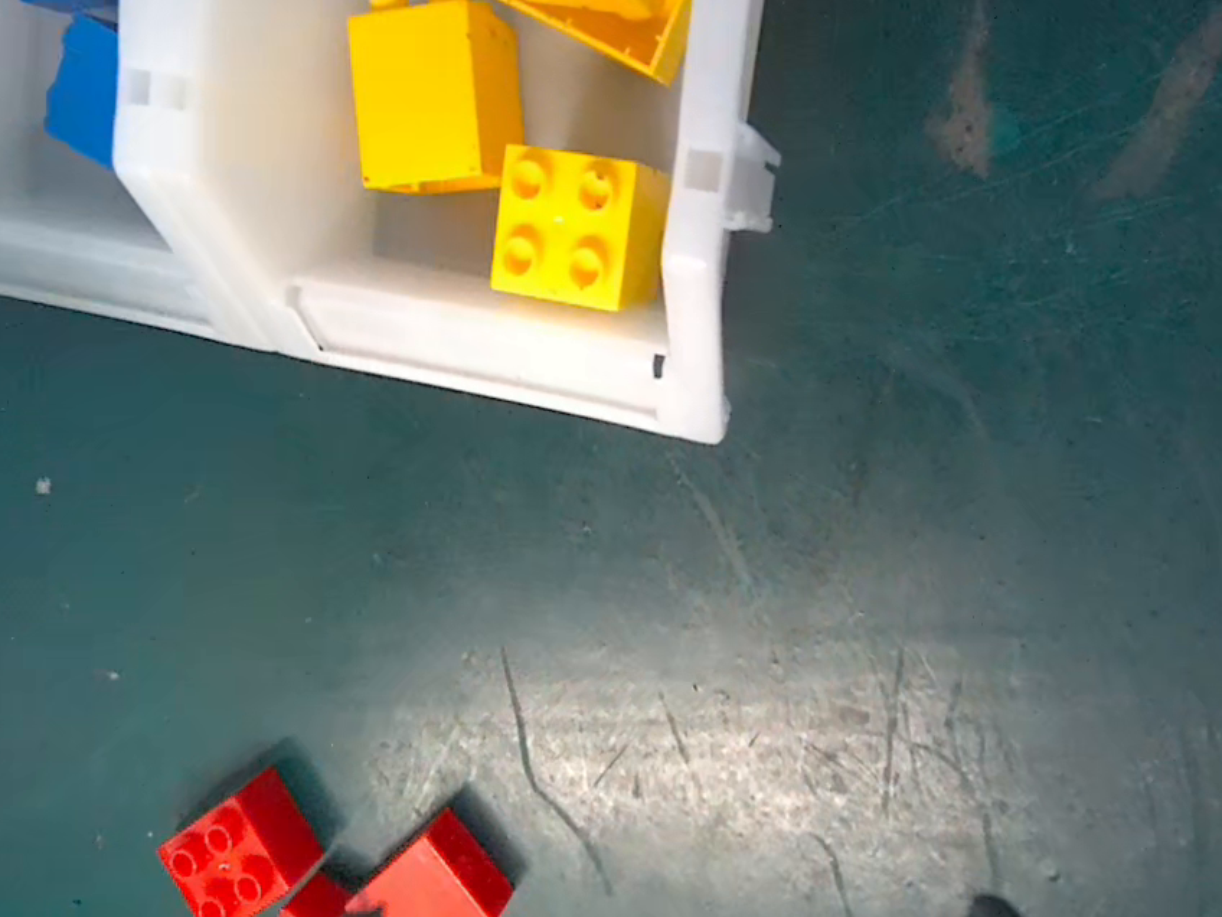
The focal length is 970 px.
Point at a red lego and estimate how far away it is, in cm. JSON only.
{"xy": [237, 860], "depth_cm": 29.5}
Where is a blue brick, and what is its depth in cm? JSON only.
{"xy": [84, 91], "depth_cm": 25.6}
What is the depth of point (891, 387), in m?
0.249
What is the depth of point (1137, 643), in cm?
24.2
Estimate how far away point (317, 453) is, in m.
0.292
